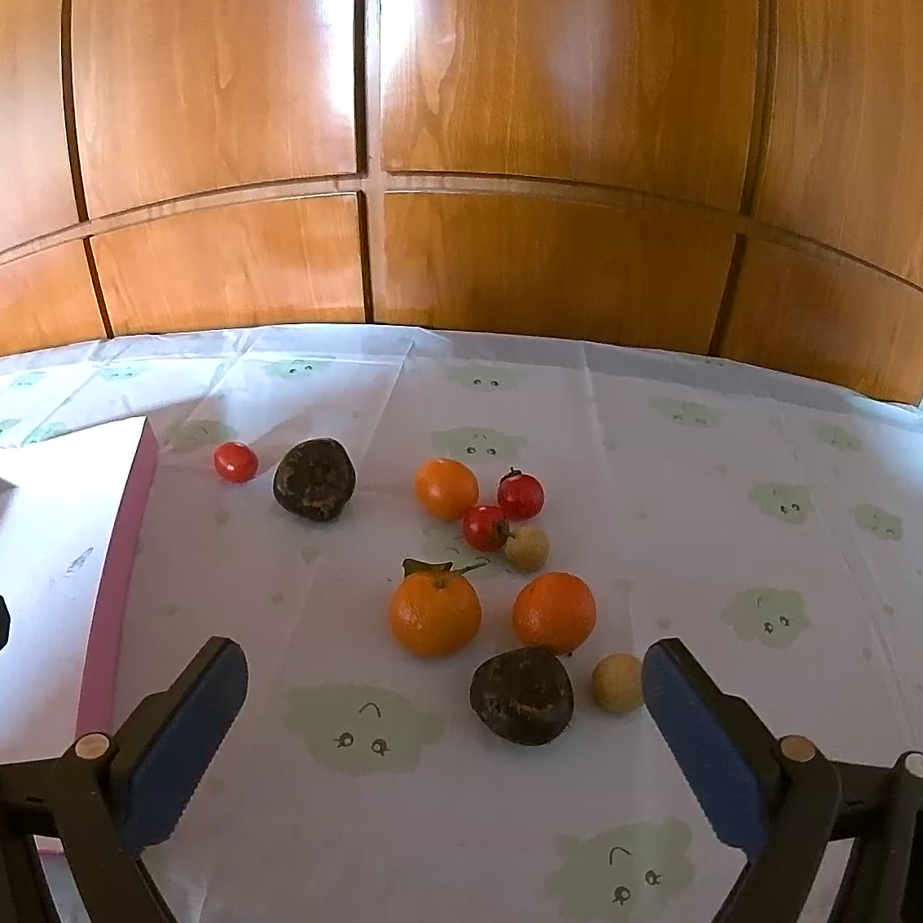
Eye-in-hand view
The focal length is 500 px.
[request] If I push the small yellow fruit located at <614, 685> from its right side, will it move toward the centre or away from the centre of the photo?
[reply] toward the centre
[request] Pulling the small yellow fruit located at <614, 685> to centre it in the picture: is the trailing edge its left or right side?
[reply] right
